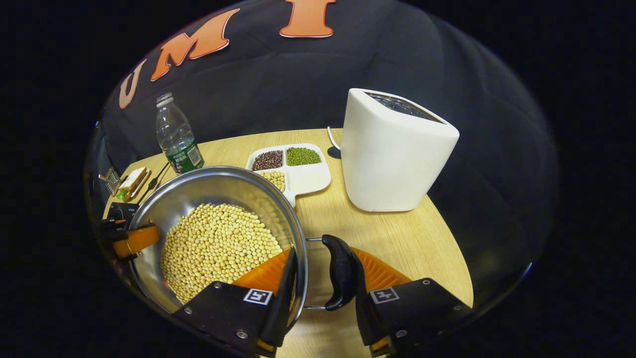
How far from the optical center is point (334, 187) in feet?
1.005

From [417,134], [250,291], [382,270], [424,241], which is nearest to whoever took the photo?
[250,291]

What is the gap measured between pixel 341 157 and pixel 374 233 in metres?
0.204

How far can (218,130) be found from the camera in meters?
0.494

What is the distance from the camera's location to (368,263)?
0.106 m

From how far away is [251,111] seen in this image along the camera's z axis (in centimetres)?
46.6

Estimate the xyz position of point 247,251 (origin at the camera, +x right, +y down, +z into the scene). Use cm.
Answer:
(-8.5, 8.1, 18.0)

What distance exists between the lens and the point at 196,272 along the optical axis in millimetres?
144

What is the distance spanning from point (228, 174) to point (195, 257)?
0.140 m

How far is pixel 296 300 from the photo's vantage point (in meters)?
0.091

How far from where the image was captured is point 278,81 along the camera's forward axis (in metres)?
0.395

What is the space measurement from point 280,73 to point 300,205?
18.38 inches

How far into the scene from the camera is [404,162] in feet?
0.592

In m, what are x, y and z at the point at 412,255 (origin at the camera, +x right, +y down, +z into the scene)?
(0.147, 0.106, 0.204)

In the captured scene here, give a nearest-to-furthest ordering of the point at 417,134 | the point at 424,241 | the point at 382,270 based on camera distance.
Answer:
the point at 382,270 < the point at 417,134 < the point at 424,241

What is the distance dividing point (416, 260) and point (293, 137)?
1.498ft

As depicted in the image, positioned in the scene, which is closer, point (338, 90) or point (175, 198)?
point (175, 198)

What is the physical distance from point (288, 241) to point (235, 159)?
1.035 feet

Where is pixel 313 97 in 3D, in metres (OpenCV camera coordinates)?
(-0.008, -0.368, 0.460)

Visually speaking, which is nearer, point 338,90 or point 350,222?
point 350,222

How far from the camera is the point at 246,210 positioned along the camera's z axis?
0.215 meters

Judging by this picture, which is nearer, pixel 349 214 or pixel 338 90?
pixel 349 214

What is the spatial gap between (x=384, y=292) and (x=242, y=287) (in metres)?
0.075
